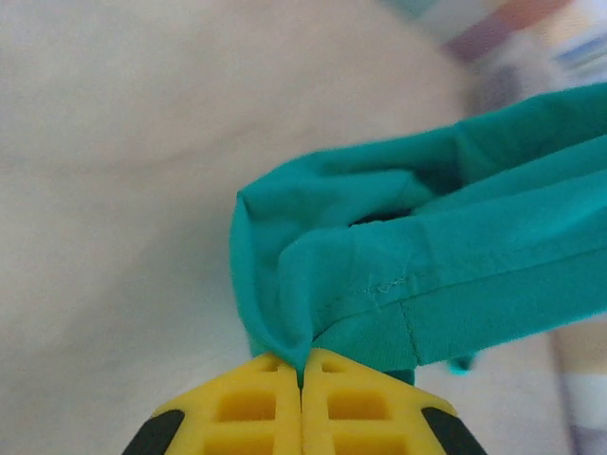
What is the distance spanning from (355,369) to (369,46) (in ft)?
1.590

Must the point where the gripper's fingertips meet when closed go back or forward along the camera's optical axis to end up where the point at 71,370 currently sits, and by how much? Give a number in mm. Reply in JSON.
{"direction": "forward", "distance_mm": 112}

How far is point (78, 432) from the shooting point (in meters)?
0.200

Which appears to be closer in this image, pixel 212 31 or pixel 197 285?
pixel 197 285

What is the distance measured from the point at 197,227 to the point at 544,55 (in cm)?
66.2

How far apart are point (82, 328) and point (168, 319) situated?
5.0 cm

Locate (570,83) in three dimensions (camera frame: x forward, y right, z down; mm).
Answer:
(691, 511, -272)

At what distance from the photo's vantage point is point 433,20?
22.91 inches

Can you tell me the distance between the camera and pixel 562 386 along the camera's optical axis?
67.1 centimetres

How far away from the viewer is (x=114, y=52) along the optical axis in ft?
0.858

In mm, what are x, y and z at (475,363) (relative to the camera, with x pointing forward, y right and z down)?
(466, 224, 170)

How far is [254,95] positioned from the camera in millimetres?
335

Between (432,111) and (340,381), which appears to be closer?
(340,381)

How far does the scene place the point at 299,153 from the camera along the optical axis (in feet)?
1.161

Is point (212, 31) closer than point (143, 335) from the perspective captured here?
No

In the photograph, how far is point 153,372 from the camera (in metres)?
0.231

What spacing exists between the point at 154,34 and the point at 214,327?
0.227 metres

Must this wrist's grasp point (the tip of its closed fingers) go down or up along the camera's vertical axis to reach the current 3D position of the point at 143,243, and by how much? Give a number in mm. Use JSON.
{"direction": "up", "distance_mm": 26}

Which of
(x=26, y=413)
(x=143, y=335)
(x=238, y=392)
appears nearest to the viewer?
(x=238, y=392)

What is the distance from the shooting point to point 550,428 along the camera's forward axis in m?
0.557

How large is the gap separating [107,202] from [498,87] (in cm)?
58.5

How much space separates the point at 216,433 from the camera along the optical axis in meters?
0.058

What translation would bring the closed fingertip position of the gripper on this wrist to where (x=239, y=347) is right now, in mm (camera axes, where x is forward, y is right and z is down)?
(179, -44, 51)

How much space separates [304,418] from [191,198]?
23.3 cm

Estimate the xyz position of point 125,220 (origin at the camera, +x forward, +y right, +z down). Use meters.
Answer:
(0.241, -0.112, -0.005)

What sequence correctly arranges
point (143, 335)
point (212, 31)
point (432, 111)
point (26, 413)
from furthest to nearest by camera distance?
point (432, 111) > point (212, 31) > point (143, 335) > point (26, 413)

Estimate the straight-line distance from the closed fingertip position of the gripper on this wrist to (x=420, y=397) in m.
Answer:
0.034
